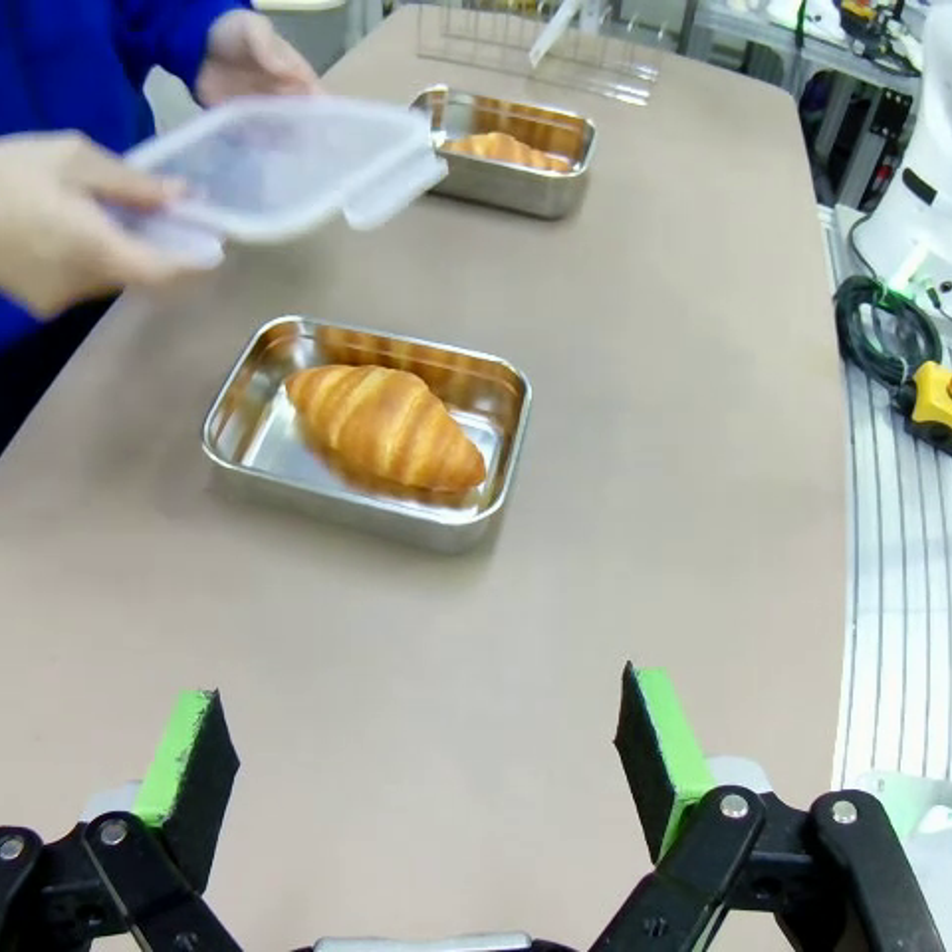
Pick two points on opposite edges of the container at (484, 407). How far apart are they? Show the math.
Real span ≈ 12.7 cm
Opposite edges: (340, 522), (389, 336)
Apparent span = sqrt((389 - 340)^2 + (522 - 336)^2) = 192 px
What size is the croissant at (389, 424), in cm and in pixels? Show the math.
Real span ≈ 13.0 cm
Opposite edges: (289, 394), (479, 451)
Apparent span = sqrt((479 - 289)^2 + (451 - 394)^2) = 198 px
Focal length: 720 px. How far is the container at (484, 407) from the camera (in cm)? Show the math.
Distance = focal length * real span / apparent span = 720 * 12.7 / 192 = 47.6 cm
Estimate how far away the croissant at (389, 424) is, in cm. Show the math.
Distance = focal length * real span / apparent span = 720 * 13.0 / 198 = 47.3 cm
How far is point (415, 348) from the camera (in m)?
0.46
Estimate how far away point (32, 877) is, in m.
0.08
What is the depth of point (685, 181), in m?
0.68
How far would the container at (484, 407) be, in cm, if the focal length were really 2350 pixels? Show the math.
Distance = focal length * real span / apparent span = 2350 * 12.7 / 192 = 155.4 cm
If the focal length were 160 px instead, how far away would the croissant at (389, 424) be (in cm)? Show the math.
Distance = focal length * real span / apparent span = 160 * 13.0 / 198 = 10.5 cm
